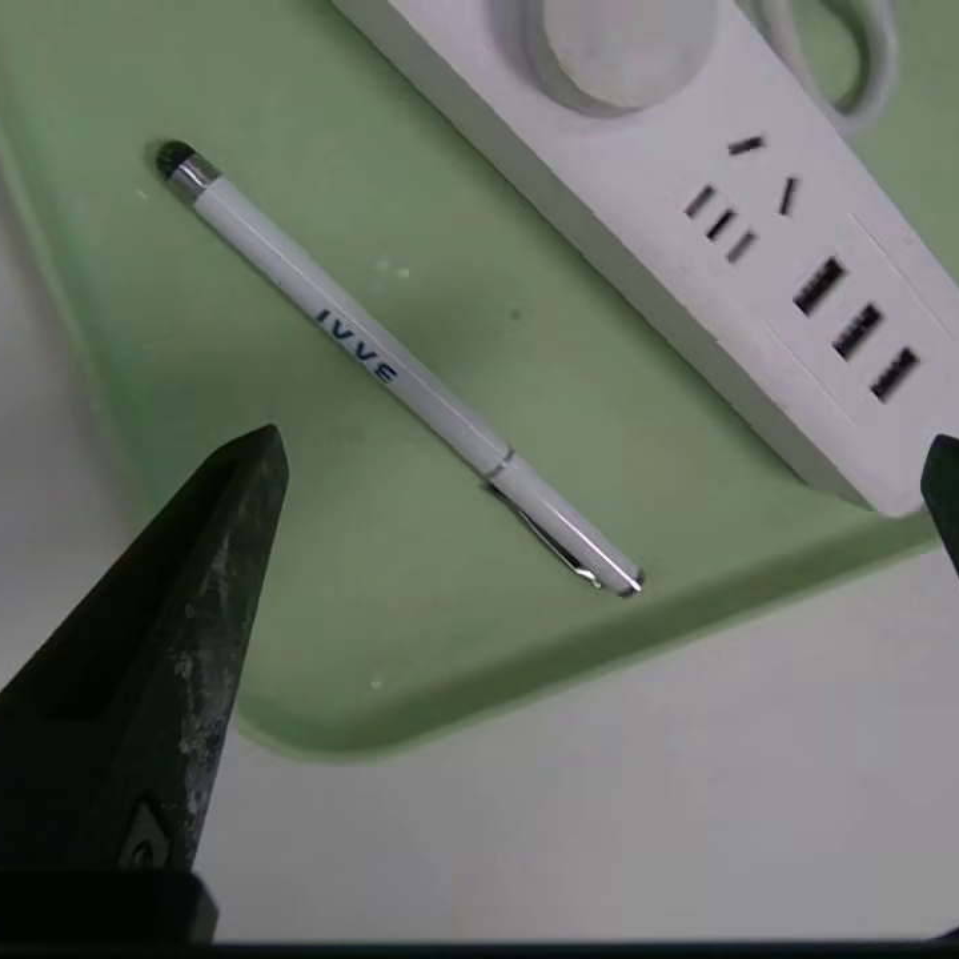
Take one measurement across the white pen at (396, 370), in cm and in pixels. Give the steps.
Physical size ≈ 14.0 cm
Edges: (161, 147), (632, 594)
Size in the image = sqrt((632 - 161)^2 + (594 - 147)^2) = 649 px
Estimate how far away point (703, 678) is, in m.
0.232
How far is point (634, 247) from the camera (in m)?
0.169
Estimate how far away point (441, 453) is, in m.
0.197
